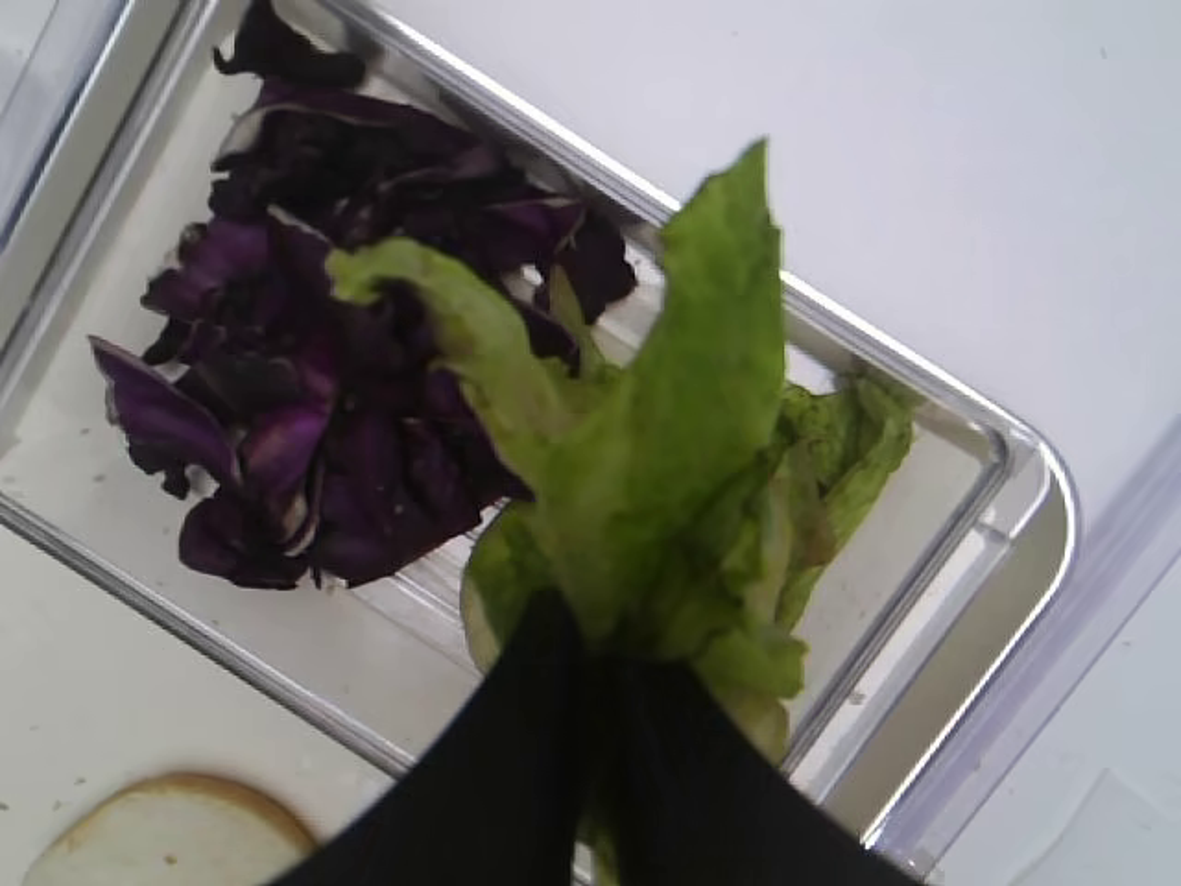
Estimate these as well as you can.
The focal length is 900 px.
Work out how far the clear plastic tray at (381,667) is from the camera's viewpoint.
The clear plastic tray at (381,667) sits 0.250 meters from the camera.
